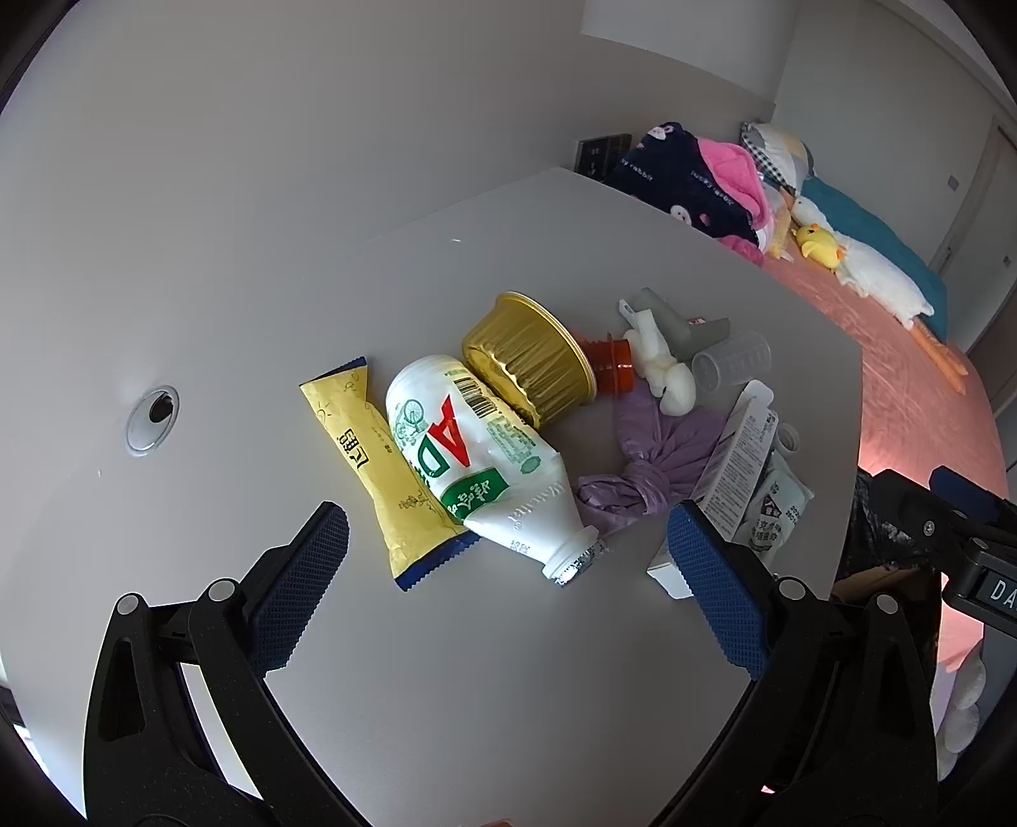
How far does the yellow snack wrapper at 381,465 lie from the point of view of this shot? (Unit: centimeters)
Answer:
Roughly 19 cm.
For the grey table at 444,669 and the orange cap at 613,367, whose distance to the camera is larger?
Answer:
The orange cap is further away.
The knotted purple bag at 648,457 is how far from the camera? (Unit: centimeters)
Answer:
Around 21 cm.
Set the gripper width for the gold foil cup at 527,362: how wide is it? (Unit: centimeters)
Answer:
I'd put it at 7 cm.
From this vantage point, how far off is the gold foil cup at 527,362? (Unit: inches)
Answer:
7 in, roughly.
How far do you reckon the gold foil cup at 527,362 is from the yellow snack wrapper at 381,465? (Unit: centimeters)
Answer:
My estimate is 9 cm.
